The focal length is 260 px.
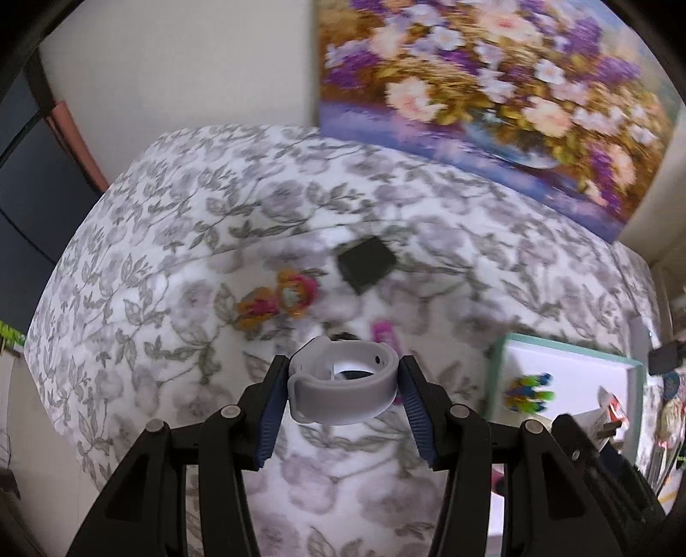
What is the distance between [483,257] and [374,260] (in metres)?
0.141

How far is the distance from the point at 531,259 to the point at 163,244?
507 millimetres

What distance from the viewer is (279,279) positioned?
243mm

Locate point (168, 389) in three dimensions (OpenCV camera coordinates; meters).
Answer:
(-0.187, 0.103, 0.227)

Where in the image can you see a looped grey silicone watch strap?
(343, 396)

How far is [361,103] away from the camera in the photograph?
1.080ft

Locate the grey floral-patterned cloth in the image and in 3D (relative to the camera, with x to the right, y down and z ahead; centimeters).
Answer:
(214, 223), at (-17.5, -9.8, 32.3)

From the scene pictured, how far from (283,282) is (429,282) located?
0.490 feet

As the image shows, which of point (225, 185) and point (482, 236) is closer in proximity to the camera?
point (482, 236)

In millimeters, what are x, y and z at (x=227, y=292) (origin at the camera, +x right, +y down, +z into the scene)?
(-128, -2, 275)

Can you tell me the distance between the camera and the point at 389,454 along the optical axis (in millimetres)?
200

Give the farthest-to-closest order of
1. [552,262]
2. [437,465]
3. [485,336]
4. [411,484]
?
[552,262] → [485,336] → [411,484] → [437,465]

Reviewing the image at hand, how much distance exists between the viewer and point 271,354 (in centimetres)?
24.4

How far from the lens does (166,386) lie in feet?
0.748

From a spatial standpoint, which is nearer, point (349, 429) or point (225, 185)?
point (349, 429)

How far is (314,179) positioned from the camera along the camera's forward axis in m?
0.349

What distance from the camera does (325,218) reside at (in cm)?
31.5

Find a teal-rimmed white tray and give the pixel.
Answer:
(497, 368)

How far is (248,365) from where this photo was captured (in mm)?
240

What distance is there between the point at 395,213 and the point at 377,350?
22.7 cm
